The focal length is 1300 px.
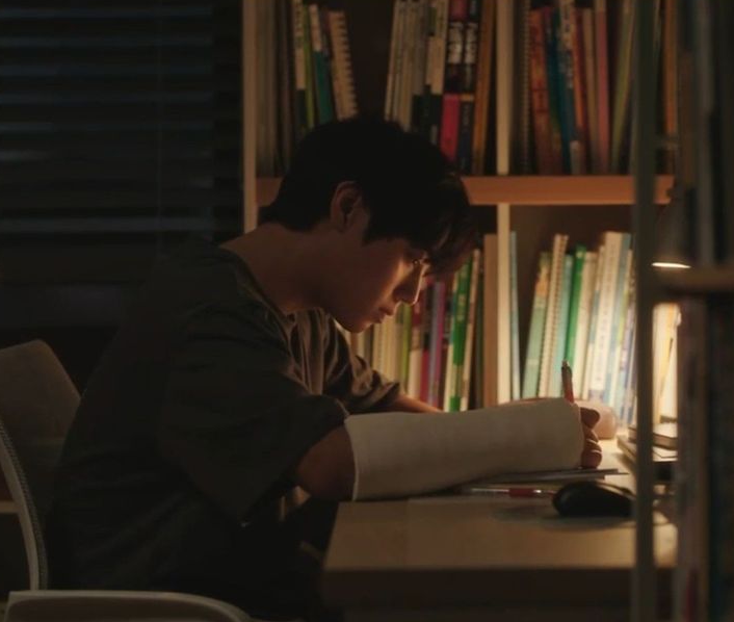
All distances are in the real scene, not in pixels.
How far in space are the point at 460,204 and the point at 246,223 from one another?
0.76 metres

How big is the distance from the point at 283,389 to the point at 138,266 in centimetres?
147

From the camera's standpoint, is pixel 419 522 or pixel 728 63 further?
pixel 419 522

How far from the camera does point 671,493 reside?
1.41m

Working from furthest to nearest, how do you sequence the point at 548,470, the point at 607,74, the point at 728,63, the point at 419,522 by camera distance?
1. the point at 607,74
2. the point at 548,470
3. the point at 419,522
4. the point at 728,63

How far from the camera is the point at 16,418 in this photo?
64.2 inches

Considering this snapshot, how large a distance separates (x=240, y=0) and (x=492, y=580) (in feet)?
6.56

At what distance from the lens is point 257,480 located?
4.45 ft

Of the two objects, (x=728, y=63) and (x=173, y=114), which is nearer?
(x=728, y=63)

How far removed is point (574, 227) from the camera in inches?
107

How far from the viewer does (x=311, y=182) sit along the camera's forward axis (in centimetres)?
180

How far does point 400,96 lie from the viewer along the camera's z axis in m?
2.50

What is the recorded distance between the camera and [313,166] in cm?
182

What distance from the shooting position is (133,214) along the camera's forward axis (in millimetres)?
2834

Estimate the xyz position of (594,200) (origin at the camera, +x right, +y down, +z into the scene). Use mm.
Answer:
(424, -207, 2429)

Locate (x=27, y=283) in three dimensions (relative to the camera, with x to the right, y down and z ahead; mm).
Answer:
(-728, -59, 2793)

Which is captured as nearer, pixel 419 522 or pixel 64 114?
pixel 419 522

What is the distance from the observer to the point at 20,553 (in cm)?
276

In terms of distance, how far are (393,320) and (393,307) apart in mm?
648

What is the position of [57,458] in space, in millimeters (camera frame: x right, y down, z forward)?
(-405, 193, 1706)

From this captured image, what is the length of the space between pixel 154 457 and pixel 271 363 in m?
0.26

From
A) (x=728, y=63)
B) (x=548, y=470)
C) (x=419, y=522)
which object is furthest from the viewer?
(x=548, y=470)

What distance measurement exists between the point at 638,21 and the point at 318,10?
5.23 feet
